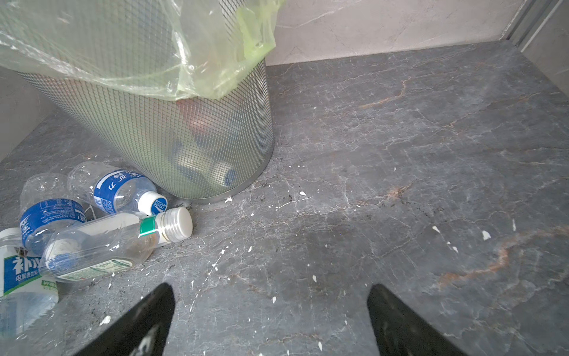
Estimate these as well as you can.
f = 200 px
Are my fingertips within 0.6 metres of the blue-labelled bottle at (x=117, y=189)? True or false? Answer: True
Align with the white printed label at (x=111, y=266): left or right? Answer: Left
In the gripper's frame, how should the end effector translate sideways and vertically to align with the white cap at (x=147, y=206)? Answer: 0.164 metres left; 0.065 metres down
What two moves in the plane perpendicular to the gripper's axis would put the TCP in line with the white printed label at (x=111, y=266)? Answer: 0.194 metres left; 0.113 metres down
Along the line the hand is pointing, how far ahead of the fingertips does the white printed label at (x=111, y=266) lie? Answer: Approximately 0.113 metres
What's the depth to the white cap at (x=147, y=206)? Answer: Approximately 0.267 metres
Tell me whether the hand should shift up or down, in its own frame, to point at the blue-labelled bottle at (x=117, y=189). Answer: Down
